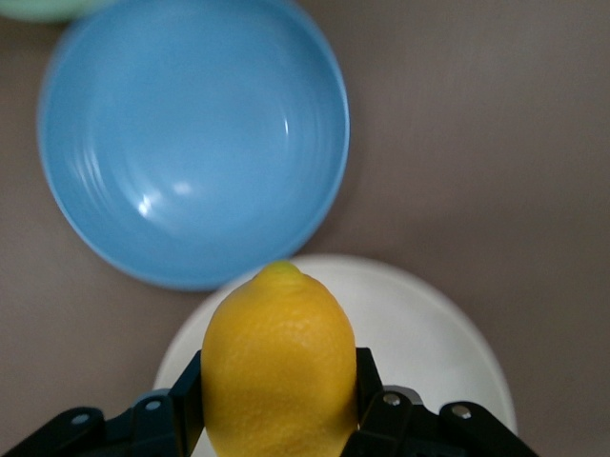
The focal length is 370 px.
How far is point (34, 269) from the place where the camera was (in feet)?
0.854

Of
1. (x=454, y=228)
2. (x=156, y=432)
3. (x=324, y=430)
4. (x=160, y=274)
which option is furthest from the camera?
(x=454, y=228)

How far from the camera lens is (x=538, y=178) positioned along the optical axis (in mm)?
244

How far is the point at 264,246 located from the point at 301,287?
0.302 feet

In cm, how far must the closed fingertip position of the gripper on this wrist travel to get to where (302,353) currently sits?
4.1

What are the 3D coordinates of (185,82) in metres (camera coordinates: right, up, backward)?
(-0.081, 0.099, -0.244)

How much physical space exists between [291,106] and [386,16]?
0.295 ft

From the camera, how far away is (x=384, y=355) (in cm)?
23.5

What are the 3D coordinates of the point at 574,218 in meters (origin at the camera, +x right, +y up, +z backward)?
(0.177, 0.008, -0.243)

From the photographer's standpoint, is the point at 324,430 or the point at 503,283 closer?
the point at 324,430

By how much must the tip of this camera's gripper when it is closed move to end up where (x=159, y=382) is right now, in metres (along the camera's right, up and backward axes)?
(-0.078, -0.032, -0.057)

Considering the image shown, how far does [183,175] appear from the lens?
246mm

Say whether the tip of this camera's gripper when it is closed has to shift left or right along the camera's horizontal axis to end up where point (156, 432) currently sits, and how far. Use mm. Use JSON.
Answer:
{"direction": "left", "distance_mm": 28}

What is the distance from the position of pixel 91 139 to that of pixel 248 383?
7.92 inches

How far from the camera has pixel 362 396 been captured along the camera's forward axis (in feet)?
0.397

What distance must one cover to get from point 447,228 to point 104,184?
0.229 metres

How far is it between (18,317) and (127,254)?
109 mm

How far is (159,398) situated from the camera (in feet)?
0.376

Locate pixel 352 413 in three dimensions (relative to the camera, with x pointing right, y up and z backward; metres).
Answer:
(0.016, -0.066, -0.132)

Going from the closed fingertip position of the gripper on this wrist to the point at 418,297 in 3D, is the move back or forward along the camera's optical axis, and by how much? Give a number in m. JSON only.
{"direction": "forward", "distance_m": 0.059}

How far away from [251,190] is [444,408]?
0.574 feet

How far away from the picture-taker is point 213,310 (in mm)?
220

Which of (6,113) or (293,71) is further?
(6,113)

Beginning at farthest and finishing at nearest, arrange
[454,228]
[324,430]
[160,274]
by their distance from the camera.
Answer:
[454,228], [160,274], [324,430]

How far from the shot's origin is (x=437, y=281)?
247 millimetres

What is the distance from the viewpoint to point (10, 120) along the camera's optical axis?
260 millimetres

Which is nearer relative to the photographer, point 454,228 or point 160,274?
point 160,274
